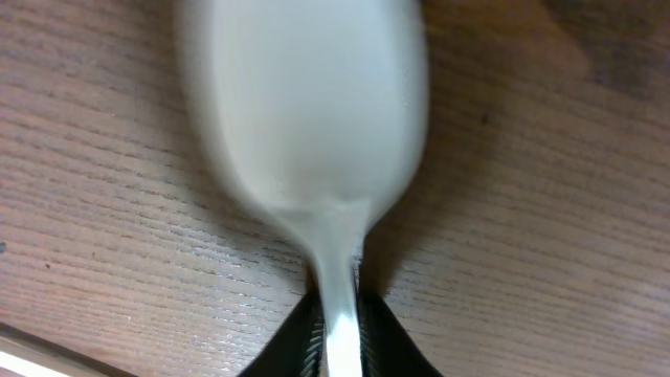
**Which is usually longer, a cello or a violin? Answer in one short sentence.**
A cello is longer than a violin.

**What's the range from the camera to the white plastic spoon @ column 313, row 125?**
Roughly 6.6 centimetres

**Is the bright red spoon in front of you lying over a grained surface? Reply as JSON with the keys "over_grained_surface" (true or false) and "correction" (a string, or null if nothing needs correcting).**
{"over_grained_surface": true, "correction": "The spoon is white, not bright red."}

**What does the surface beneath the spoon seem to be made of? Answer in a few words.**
Wood, or a wood-grain finish

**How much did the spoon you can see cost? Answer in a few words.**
Can't tell from the photo

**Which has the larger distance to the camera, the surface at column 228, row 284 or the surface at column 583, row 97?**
The surface at column 228, row 284

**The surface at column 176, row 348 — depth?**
Roughly 10.7 centimetres

